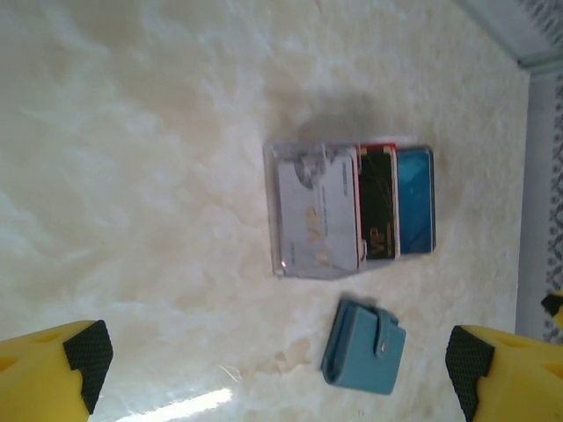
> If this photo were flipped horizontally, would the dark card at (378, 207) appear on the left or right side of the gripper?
Left
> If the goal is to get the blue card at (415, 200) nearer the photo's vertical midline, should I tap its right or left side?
Right
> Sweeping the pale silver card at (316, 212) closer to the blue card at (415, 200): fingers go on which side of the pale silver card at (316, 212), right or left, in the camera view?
Left
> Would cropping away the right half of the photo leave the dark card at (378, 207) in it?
No
